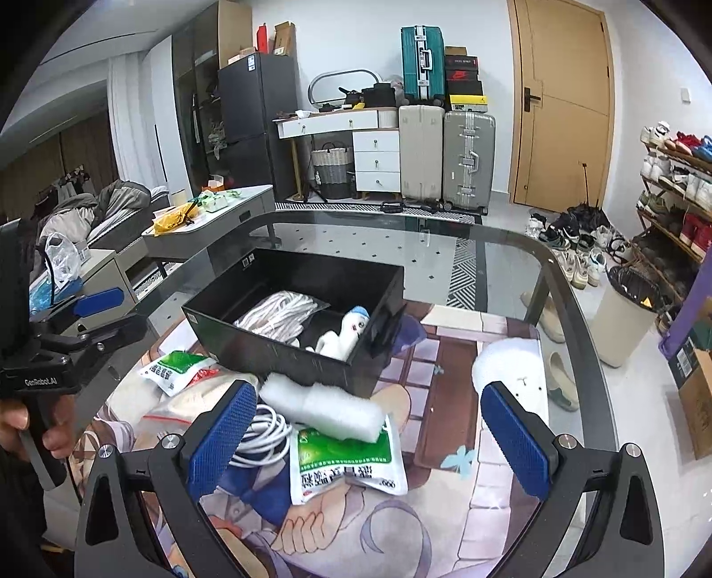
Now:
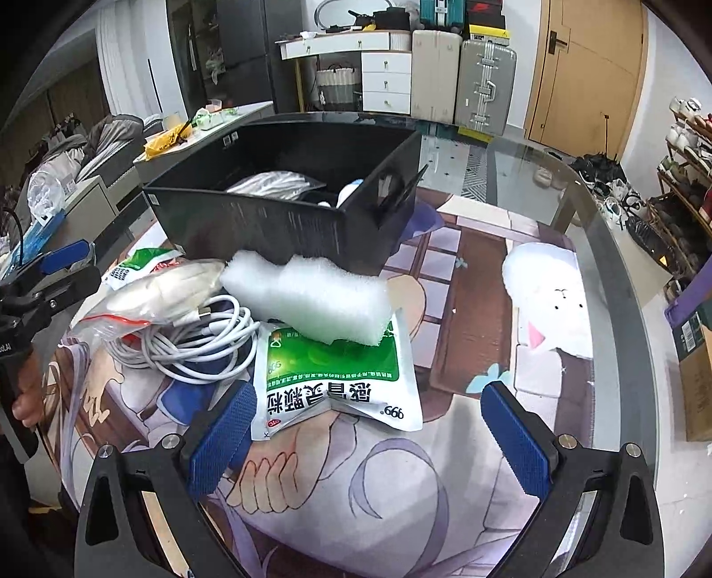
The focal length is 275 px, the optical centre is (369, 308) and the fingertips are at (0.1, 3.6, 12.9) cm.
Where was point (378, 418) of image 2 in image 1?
[378, 488]
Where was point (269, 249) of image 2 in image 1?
[295, 373]
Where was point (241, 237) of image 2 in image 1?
[273, 361]
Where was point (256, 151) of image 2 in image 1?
[271, 272]
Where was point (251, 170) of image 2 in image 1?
[268, 289]
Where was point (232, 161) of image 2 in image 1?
[251, 278]
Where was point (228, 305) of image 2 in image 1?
[265, 411]
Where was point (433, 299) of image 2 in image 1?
[416, 401]
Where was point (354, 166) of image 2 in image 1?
[354, 296]
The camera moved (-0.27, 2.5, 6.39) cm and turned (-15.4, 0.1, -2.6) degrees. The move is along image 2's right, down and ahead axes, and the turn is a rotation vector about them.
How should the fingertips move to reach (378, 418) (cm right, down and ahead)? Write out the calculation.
In image 1: (378, 488)
Lens distortion: too large to triangulate
Estimated depth: about 11.5 cm
Right of the camera: about 0.4 cm
Down from the camera: about 4.9 cm
From the fingertips = (right, down, depth) - fingertips = (0.4, 4.9, 11.5) - (0.1, 3.6, 12.9) = (0.3, 1.3, -1.4) cm
Would the fingertips close on that exact spot? yes
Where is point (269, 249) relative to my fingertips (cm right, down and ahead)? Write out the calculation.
In image 1: (295, 373)
Lens distortion: too large to triangulate
Estimated depth: about 13.5 cm
Right of the camera: about -5.3 cm
Down from the camera: about -3.1 cm
From the fingertips = (right, down, depth) - fingertips = (-5.3, -3.1, 13.5) - (0.1, 3.6, 12.9) = (-5.4, -6.7, 0.6) cm
Would the fingertips close on that exact spot? no
